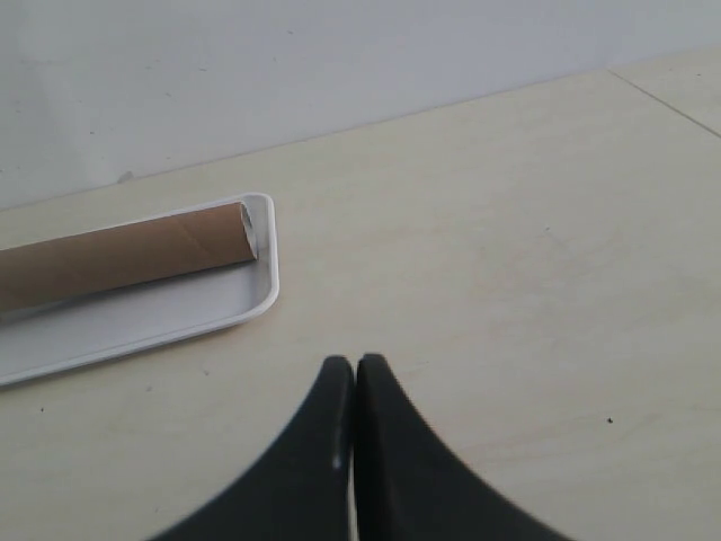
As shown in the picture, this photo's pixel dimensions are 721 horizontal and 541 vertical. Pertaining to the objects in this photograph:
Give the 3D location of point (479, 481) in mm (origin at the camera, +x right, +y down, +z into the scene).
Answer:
(16, 31, 74)

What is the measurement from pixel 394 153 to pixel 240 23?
0.218 metres

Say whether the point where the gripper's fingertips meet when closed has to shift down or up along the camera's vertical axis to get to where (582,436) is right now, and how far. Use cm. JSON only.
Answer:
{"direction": "down", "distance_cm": 6.9}

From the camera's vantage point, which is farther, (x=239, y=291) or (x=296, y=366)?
(x=239, y=291)

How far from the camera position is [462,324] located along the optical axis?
385 mm

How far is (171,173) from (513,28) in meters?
0.448

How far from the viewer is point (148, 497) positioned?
0.321m

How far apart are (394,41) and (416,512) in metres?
0.641

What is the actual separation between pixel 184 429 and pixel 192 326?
0.317 ft

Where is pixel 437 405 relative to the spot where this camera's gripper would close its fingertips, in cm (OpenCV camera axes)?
(4.8, 6.2, 21.4)

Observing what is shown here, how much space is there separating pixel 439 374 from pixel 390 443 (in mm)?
278

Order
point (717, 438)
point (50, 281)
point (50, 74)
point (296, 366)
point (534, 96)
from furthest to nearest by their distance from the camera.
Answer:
point (534, 96) > point (50, 74) > point (50, 281) > point (296, 366) > point (717, 438)

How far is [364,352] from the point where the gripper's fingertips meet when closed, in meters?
0.263

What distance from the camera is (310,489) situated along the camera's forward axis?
69 mm

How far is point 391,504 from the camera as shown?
0.066 m

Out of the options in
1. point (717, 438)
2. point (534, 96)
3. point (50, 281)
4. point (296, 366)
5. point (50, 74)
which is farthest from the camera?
point (534, 96)

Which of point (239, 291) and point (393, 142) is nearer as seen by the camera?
point (239, 291)

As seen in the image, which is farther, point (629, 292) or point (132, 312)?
point (132, 312)

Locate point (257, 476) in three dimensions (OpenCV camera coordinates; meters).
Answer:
(-0.013, 0.030, 0.072)

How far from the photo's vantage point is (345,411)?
0.091 meters

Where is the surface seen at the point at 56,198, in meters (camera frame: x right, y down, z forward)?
(-0.372, -0.060, 0.691)

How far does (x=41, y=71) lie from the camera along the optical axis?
0.601 m

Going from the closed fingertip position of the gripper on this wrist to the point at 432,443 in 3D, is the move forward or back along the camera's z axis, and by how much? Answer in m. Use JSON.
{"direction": "back", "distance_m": 0.037}

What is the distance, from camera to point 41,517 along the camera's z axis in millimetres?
324

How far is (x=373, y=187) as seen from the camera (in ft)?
1.874

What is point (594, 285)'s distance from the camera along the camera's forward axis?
393 millimetres

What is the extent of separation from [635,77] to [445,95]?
22.6cm
